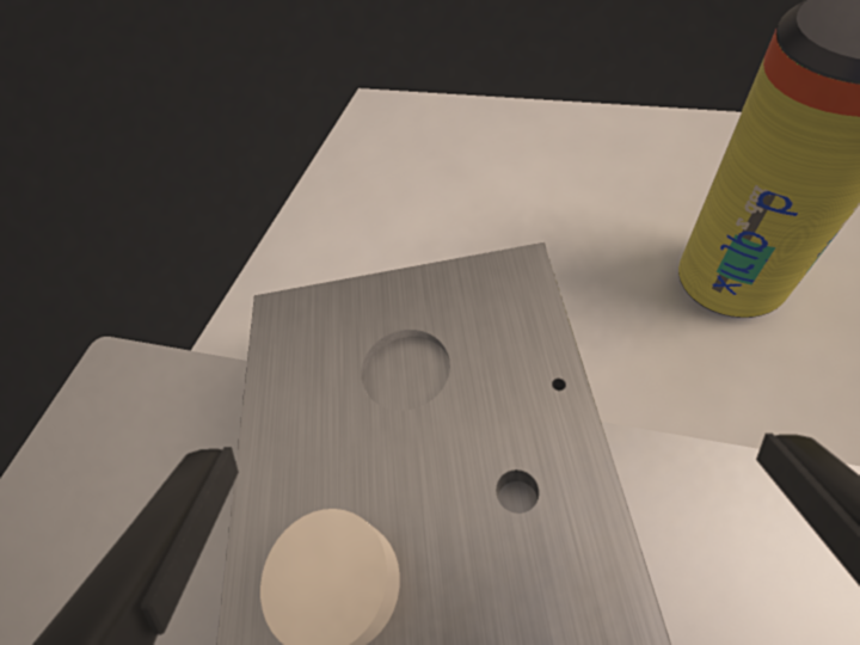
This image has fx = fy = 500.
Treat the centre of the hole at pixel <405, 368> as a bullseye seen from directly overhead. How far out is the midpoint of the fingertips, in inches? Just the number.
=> 3
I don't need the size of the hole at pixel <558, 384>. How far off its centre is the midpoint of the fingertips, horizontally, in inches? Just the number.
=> 2
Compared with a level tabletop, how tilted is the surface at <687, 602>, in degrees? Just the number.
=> 0
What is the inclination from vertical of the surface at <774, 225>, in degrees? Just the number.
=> 0
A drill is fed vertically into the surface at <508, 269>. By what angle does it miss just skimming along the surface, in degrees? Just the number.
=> 90
